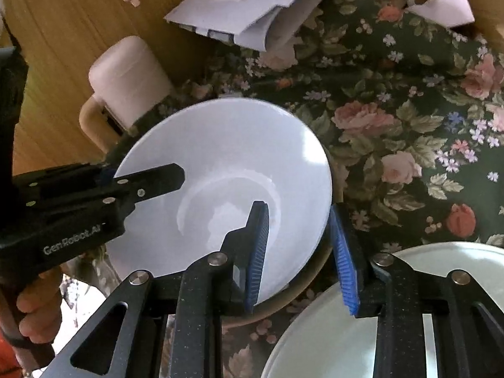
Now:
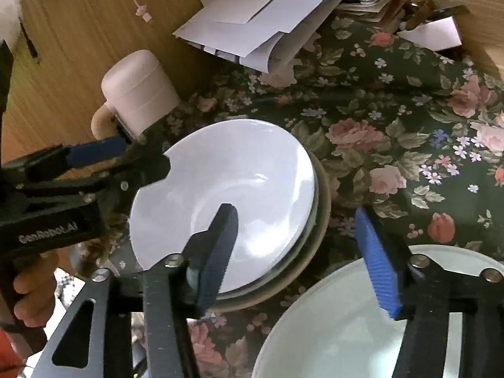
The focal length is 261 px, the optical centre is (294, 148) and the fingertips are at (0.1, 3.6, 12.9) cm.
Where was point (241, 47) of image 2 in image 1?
[235, 24]
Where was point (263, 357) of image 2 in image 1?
[273, 362]
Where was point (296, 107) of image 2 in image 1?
[298, 90]
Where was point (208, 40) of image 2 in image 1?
[200, 21]
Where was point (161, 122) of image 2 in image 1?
[153, 112]
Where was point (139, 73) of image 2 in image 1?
[127, 59]
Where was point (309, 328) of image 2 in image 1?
[323, 332]
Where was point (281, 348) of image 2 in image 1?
[292, 353]
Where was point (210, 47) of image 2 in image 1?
[202, 28]
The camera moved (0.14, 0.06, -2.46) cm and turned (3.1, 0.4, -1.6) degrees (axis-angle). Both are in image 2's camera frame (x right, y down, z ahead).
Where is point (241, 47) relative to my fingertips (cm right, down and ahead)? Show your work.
Match in image 1: (235, 24)
Lens distortion: too large to triangulate
Depth by eye ≈ 21.2 cm
Right of the camera ≈ -4.7 cm
Down from the camera ≈ -8.8 cm
From the fingertips = (right, down, depth) - fingertips = (-4.7, -8.8, 21.2) - (0.1, 3.6, 12.9) = (-4.8, -12.4, 8.3) cm
Would the fingertips close on that exact spot? no
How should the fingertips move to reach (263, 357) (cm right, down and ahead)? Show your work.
Match in image 1: (273, 362)
Lens distortion: too large to triangulate
Depth by eye ≈ 12.0 cm
Right of the camera ≈ -1.9 cm
Down from the camera ≈ 12.8 cm
From the fingertips = (right, down, depth) - fingertips = (-1.9, 12.8, 12.0) - (0.1, 3.6, 12.9) = (-2.0, 9.2, -0.9) cm
Would the fingertips close on that exact spot? no
